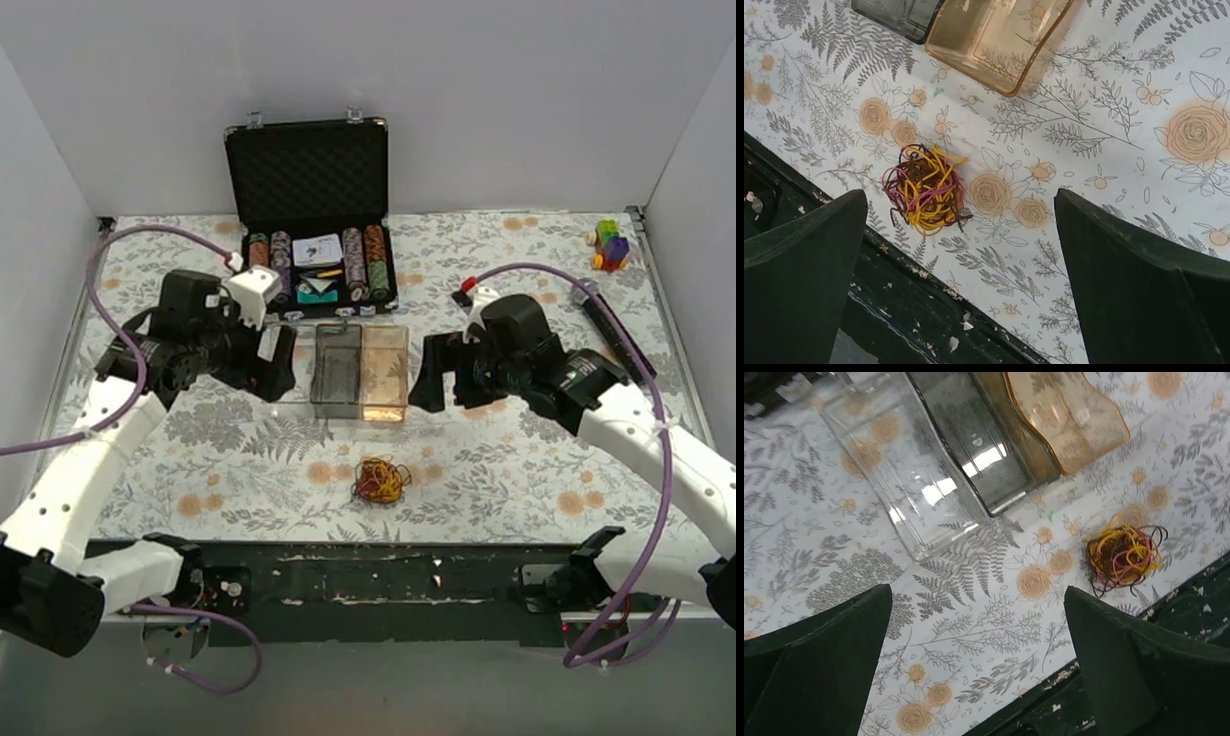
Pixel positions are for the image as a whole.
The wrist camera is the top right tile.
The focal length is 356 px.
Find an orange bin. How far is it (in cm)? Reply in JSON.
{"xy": [1012, 12], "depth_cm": 30.0}
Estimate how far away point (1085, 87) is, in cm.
28.3
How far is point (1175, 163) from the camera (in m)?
0.262
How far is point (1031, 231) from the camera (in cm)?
31.5
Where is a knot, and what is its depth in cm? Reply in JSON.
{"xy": [926, 188], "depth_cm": 29.3}
